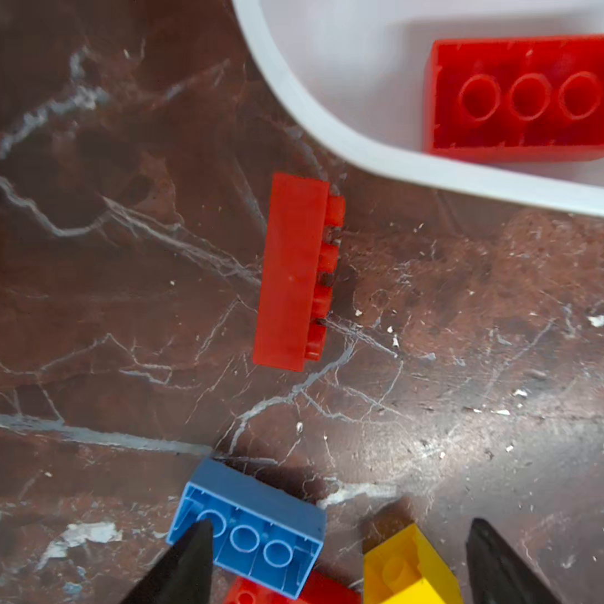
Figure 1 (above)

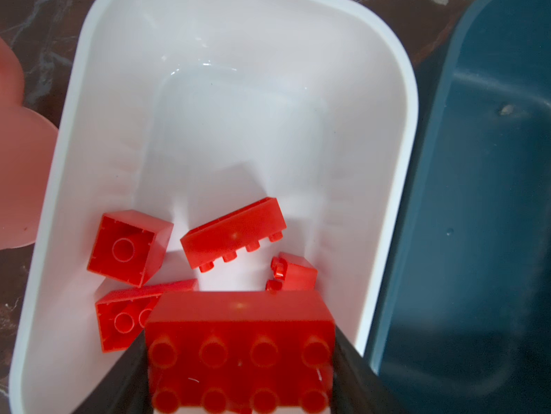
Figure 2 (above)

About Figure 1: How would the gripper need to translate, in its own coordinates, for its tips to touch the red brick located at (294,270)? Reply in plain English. The fingertips will meet the red brick located at (294,270) after a gripper-frame move of 14 millimeters left, 47 millimeters up and 64 millimeters forward.
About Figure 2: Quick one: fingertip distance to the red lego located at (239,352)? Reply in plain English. Measured at the fingertips, my distance to the red lego located at (239,352) is 21 millimeters.
